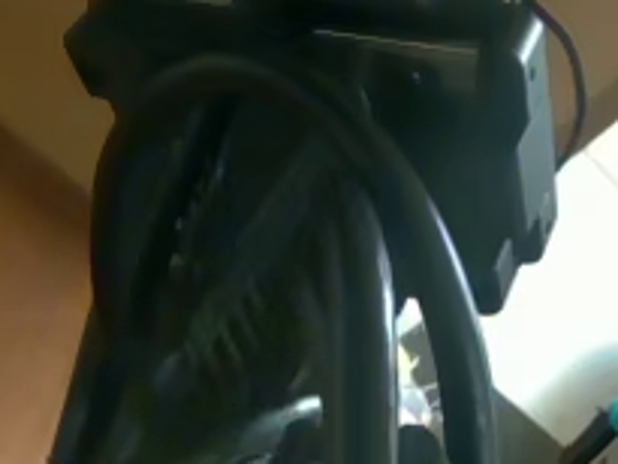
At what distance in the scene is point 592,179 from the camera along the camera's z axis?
2639mm

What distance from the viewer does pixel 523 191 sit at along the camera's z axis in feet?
0.640

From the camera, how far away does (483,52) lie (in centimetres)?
17.7

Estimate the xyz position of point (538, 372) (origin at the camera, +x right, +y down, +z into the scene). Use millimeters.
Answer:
(678, 408, 2899)

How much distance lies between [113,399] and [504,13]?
9.7cm

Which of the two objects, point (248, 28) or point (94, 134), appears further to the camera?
point (94, 134)

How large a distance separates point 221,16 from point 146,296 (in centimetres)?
5.8

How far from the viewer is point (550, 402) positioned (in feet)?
9.634

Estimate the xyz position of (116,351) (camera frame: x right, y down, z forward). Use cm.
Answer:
(-3.2, 2.0, 17.1)

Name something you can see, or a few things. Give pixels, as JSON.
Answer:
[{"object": "cables", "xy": [354, 341]}]

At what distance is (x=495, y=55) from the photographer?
176 mm

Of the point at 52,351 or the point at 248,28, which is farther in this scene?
the point at 52,351

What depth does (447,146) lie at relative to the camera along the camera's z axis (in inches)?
7.62

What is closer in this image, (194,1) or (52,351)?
(194,1)

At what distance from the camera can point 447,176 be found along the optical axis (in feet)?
0.649

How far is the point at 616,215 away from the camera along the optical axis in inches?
105.19

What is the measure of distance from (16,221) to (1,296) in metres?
0.102
